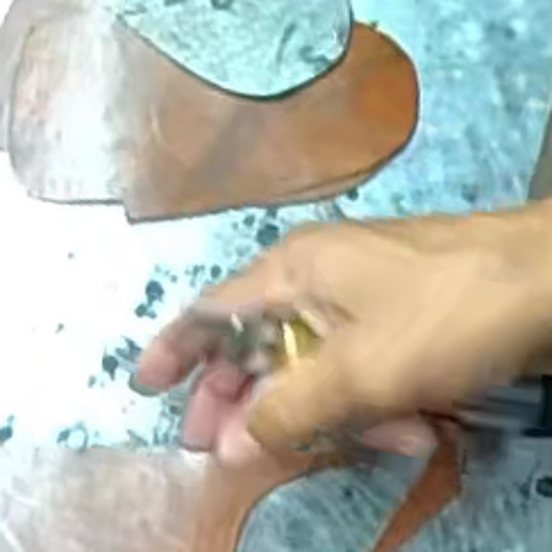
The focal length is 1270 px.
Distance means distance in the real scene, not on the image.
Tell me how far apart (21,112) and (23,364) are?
0.106 m

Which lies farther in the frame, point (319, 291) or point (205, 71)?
point (205, 71)

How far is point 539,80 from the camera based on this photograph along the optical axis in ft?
1.660

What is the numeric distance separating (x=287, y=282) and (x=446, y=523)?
116 millimetres

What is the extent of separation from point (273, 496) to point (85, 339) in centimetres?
9.3

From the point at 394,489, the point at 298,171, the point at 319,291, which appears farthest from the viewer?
the point at 298,171

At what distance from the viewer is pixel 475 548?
444 mm

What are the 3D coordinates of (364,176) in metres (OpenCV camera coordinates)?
(0.034, -0.039, 0.498)

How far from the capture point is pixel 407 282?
36.9 centimetres

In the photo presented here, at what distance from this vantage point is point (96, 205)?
0.494 meters

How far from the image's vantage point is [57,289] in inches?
19.01

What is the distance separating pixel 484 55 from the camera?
51.0cm

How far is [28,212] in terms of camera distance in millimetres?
495

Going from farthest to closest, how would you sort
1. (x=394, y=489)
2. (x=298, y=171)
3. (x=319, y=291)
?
(x=298, y=171) > (x=394, y=489) > (x=319, y=291)

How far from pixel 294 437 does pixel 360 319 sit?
43 millimetres

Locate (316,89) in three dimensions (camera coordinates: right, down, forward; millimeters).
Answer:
(16, -73, 507)

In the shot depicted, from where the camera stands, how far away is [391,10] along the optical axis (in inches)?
20.43

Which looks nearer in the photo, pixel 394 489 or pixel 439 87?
pixel 394 489

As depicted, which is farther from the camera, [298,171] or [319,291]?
[298,171]

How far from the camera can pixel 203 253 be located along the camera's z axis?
48.9 centimetres

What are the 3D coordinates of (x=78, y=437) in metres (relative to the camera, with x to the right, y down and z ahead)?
(-0.072, 0.059, 0.460)

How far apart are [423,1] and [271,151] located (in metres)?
0.089
